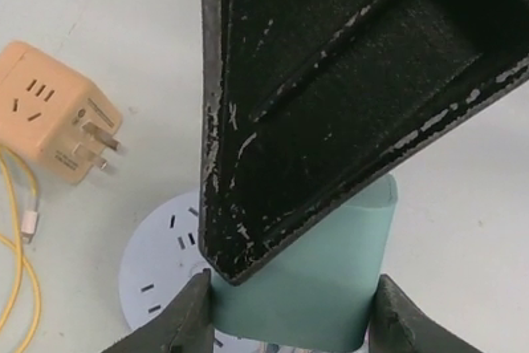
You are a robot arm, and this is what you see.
1. how far sideways is the teal plug seen at (x=308, y=301) from the tool tip
(Unit: mm)
Roughly 3 millimetres right for the teal plug seen at (x=308, y=301).
